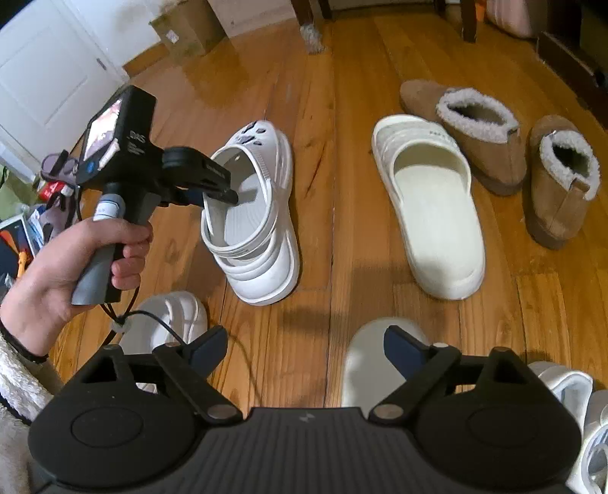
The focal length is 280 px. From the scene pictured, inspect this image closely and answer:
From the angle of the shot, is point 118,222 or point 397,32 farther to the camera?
point 397,32

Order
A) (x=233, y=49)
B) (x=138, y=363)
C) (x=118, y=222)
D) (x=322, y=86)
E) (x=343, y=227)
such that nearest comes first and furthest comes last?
(x=138, y=363), (x=118, y=222), (x=343, y=227), (x=322, y=86), (x=233, y=49)

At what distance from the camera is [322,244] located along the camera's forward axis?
0.347 metres

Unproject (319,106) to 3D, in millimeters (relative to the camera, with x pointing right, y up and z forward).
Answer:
(29, 285, 474)

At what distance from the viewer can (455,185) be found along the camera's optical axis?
0.289 meters

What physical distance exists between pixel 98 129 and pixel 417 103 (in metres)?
0.400

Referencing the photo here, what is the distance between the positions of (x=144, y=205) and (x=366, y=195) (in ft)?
0.867

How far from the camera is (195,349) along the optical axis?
96mm

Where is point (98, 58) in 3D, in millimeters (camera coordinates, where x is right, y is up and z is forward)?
(-1202, 1186, 1009)

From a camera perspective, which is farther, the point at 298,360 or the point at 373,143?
the point at 373,143

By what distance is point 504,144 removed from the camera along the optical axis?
233 millimetres

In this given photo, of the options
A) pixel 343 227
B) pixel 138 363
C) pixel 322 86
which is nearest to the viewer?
pixel 138 363

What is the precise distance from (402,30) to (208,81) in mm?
588

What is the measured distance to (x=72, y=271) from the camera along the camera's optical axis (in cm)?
17.0

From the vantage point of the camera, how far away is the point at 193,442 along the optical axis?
45mm

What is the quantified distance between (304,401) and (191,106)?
74.1 cm

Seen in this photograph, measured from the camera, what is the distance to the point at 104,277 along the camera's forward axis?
18.9cm

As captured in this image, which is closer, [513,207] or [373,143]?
[513,207]

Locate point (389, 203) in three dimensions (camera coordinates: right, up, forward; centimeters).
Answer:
(10.7, 7.2, 34.4)

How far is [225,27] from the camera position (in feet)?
2.782

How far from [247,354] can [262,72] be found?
670mm

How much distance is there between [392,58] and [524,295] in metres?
0.557

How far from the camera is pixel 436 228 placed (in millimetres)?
279
